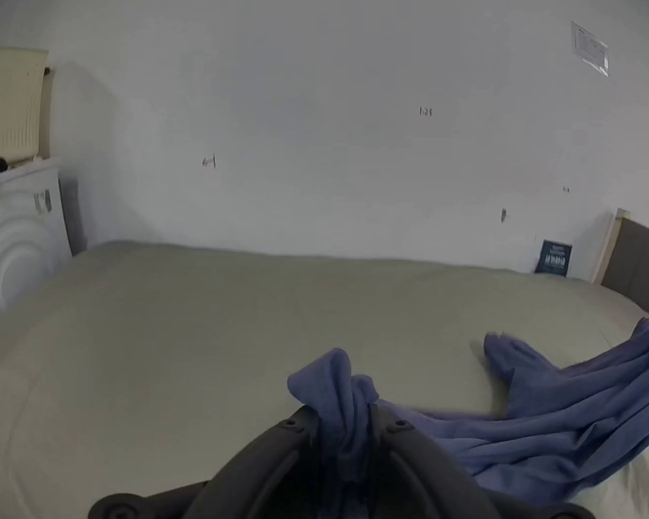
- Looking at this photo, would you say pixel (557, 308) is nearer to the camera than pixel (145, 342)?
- Nope.
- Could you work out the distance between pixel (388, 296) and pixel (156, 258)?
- 64.9 centimeters.
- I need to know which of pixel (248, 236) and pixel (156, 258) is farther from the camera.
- Pixel (248, 236).
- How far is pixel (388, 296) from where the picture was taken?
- 61.5 centimeters.
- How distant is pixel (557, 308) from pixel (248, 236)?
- 96.1 centimeters.
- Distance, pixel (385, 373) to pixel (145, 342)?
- 39.4 centimeters.
